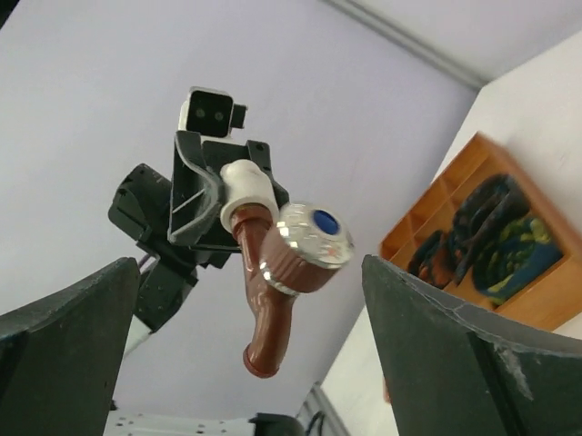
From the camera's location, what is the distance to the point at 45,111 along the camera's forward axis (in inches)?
29.01

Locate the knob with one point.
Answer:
[314,234]

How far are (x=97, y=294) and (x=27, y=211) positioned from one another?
782mm

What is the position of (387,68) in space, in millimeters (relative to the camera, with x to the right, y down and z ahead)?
(202, -316, 852)

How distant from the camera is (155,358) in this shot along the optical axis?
2.517ft

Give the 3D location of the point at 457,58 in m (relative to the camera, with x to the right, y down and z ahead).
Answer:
(0.342, -0.330, 0.846)

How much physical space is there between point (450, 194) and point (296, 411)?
52.7cm

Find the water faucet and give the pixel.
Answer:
[266,272]

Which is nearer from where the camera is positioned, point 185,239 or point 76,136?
point 185,239

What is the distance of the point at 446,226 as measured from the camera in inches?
24.01

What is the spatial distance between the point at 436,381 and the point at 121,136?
0.792m

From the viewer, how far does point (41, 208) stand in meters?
0.735

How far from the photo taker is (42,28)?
0.737m

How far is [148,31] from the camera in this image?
0.771 metres

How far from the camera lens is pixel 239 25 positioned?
0.801 m

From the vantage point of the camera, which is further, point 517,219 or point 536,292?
point 517,219

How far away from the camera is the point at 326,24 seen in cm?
83.1

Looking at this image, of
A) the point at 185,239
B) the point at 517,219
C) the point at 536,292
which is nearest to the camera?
the point at 185,239

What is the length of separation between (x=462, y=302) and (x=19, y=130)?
877 mm
